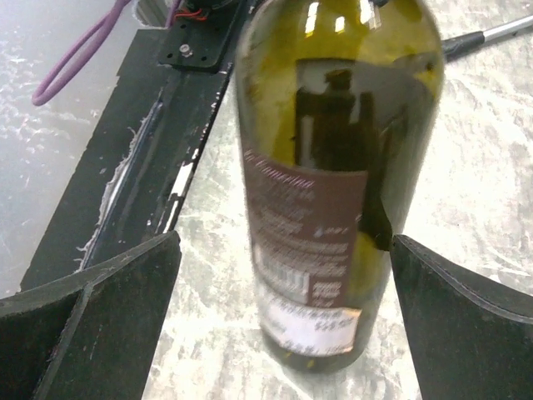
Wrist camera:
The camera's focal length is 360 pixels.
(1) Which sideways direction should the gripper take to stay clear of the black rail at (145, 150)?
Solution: right
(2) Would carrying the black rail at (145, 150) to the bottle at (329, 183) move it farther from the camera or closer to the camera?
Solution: closer
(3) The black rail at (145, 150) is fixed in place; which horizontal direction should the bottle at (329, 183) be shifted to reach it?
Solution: left
